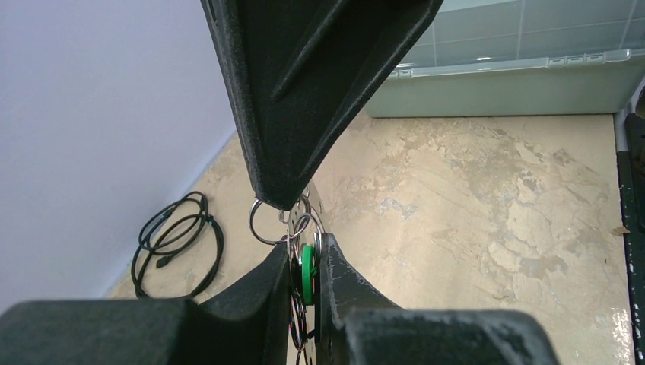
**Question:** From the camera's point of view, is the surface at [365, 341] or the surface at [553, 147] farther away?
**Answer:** The surface at [553, 147] lies farther out.

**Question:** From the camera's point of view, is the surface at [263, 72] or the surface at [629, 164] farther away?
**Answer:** The surface at [629, 164] lies farther out.

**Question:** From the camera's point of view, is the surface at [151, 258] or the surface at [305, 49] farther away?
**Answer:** The surface at [151, 258] lies farther out.

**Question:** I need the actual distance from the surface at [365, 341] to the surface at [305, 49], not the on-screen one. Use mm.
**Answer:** About 78 mm.

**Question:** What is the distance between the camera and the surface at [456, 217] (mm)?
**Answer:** Maybe 451 mm.

